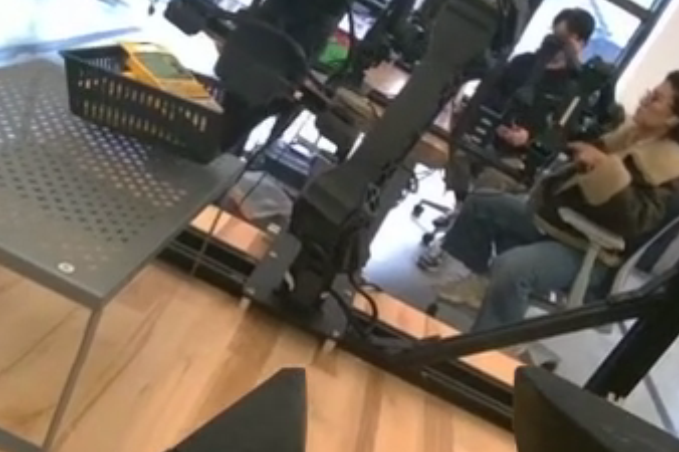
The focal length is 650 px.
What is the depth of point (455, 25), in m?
0.616
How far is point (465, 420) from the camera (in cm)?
75.7
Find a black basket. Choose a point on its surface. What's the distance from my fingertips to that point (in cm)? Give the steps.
Where the fingertips would meet: at (418, 394), depth ≈ 11.0 cm
Black basket: at (115, 101), depth ≈ 56.0 cm
Ahead = object depth − fingertip depth = 56.0 − 11.0 = 45.0 cm
Right of the fingertips ≈ -21.9 cm
Down from the fingertips ≈ -17.4 cm
Distance = √(ahead² + right² + down²) = √(45.0² + (-21.9)² + (-17.4)²) = 53.0 cm
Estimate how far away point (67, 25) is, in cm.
398.1
